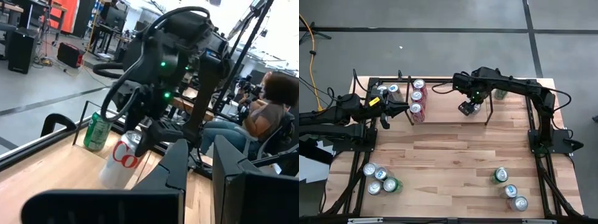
- point (280, 163) depth estimate: 71.5 cm.
- sensor-to-point (192, 128) distance: 68.2 cm.
- depth reading for point (92, 158): 54.8 cm.
- depth to point (91, 153): 56.3 cm.
- depth to point (81, 29): 538.0 cm.
- point (77, 120) depth estimate: 252.4 cm.
